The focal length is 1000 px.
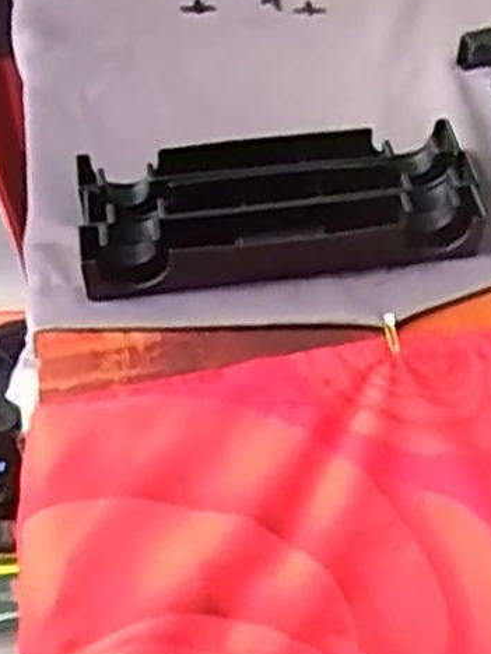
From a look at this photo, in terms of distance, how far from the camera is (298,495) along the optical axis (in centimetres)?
42.4

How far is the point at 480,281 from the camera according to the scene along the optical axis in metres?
0.492

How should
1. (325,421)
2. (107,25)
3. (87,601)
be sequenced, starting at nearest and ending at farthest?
(87,601)
(325,421)
(107,25)

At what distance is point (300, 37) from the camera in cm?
61.8

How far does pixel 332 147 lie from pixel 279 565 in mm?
218

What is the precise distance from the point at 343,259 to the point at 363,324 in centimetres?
3.7

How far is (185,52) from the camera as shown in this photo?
60.4 centimetres

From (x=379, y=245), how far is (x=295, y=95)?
0.460 feet

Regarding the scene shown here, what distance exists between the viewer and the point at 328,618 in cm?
39.6

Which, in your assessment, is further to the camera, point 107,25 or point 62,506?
point 107,25

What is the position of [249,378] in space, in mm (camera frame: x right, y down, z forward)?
(2, 23, 459)

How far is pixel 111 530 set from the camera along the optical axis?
418mm

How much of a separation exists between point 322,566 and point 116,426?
10.8 centimetres

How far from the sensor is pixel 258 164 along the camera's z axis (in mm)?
502

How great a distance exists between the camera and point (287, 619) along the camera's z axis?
15.55 inches

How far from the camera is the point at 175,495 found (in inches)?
16.90

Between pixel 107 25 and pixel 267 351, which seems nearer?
pixel 267 351

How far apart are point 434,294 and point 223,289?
104mm

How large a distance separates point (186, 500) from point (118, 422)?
0.155 ft

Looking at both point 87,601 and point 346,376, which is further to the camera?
point 346,376

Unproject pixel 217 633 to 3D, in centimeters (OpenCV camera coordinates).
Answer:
(-1.0, 11.6, 39.2)

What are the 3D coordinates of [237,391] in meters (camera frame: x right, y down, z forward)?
(-0.004, 0.029, 0.455)

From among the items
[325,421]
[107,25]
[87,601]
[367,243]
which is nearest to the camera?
[87,601]
